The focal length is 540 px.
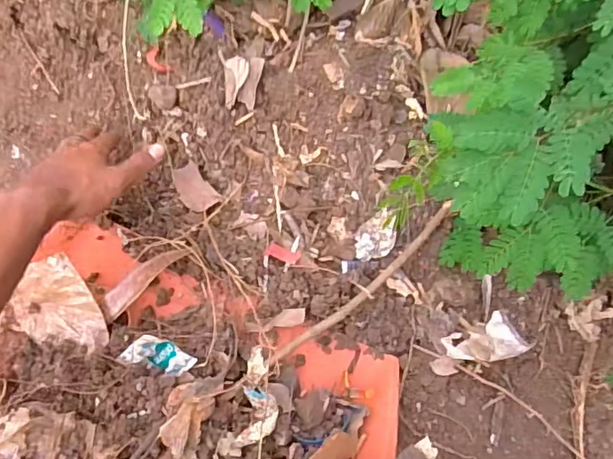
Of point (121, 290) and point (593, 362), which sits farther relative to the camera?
point (593, 362)

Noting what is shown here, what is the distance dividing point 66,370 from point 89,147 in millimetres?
203

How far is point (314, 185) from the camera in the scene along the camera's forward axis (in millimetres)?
593

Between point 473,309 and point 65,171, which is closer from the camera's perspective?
point 65,171

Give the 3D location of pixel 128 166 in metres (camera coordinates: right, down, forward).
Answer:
(-0.161, -0.056, 0.491)

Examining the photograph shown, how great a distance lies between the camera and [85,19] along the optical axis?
64.4 centimetres

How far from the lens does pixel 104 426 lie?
1.461 feet

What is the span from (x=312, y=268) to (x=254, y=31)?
26.7 centimetres

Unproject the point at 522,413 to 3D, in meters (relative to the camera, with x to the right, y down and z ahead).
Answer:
(0.230, 0.197, 0.553)

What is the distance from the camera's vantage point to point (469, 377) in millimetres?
556

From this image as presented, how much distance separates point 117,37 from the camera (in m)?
0.640

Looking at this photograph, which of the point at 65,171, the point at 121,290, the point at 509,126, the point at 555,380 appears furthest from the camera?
the point at 555,380

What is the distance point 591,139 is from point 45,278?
1.558 ft

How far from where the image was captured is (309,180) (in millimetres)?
584

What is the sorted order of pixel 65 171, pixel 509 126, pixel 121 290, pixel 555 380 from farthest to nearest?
pixel 555 380 > pixel 121 290 > pixel 65 171 > pixel 509 126

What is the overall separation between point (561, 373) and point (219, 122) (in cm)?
45.9

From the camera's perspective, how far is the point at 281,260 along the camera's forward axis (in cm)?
55.4

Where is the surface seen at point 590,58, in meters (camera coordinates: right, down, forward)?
(0.210, -0.125, 0.413)

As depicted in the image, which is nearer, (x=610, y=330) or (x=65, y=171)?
(x=65, y=171)

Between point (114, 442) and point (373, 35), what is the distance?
48.7cm

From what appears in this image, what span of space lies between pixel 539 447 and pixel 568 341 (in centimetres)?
11.9

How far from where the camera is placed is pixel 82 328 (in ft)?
1.652

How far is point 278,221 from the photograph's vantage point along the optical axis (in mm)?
590
